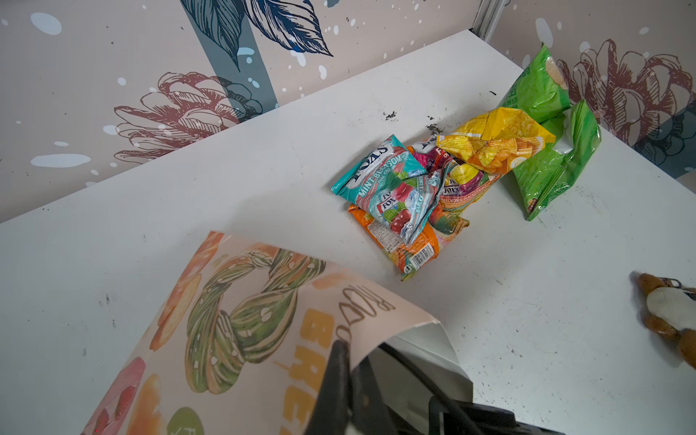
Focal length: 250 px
Would a person carrying the yellow packet at <501, 138> over to the teal packet at <388, 185> have to move it toward the right or the left side of the photo?
A. left B. right
A
Would the teal packet at <388, 185> turn out narrow enough for fingers spreading to 20 cm?
A. Yes B. No
A
